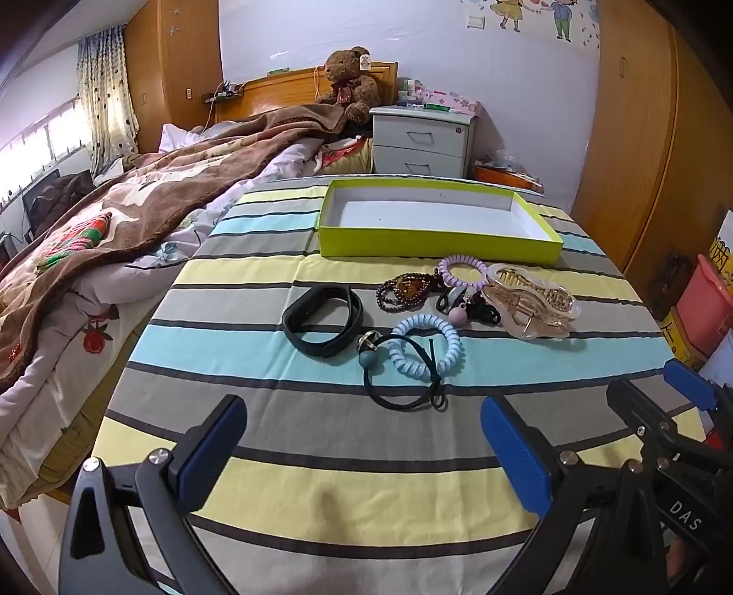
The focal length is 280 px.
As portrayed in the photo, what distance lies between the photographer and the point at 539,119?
3.107 feet

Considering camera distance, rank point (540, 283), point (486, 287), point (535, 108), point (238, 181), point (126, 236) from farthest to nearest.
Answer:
point (535, 108) → point (238, 181) → point (126, 236) → point (486, 287) → point (540, 283)

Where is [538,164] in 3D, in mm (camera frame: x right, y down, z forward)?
(926, -791, 1105)

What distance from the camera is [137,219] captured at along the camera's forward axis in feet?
1.81

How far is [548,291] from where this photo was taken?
0.20 metres

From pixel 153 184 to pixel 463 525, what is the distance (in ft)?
3.60

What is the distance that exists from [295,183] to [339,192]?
0.13 m

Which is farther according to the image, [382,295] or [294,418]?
[382,295]

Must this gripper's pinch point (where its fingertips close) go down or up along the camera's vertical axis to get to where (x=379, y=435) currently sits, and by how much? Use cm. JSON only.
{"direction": "down", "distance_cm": 3.7}

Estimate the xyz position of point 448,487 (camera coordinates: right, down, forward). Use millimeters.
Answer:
(48, 96, 131)

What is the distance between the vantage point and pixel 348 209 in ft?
1.17

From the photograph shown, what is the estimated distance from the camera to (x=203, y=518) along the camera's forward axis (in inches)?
4.41

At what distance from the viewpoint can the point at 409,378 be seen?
0.18m

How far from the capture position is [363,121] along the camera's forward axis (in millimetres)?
1004

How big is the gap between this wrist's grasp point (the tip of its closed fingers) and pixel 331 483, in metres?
0.06

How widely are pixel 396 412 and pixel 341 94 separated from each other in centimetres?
137.5

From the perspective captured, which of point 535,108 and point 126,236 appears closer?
point 126,236

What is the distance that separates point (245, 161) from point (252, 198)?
1.816 ft

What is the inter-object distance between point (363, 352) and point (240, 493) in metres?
0.12

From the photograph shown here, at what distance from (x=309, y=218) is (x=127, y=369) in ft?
0.92

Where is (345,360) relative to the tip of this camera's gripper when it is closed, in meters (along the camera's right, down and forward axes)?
(-0.012, -0.002, 0.066)

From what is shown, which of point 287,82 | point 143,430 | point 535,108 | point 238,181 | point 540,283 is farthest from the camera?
point 287,82

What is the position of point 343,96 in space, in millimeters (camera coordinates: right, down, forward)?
(-88, -1009, 1010)

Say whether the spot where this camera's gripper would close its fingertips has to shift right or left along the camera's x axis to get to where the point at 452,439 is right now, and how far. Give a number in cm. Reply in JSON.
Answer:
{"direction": "right", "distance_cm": 5.5}

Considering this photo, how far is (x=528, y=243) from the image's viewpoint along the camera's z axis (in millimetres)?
258

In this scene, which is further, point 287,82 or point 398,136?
point 287,82

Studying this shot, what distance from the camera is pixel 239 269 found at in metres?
0.28
